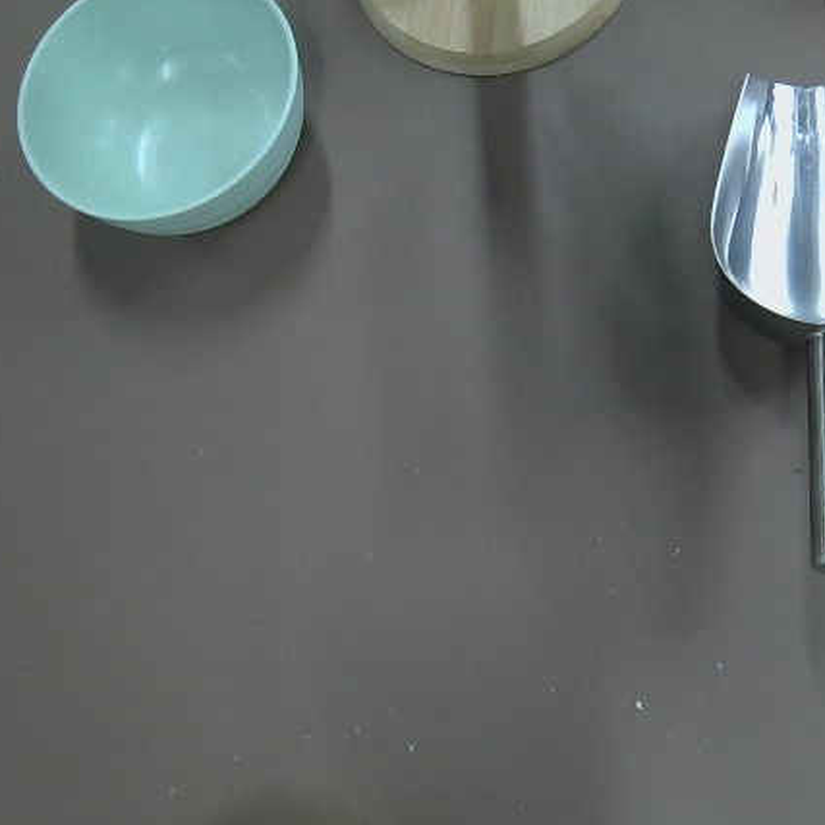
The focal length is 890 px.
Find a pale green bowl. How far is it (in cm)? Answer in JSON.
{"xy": [161, 99], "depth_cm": 46.0}
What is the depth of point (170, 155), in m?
0.455
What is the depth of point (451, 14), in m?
0.451
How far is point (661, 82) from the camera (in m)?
0.438
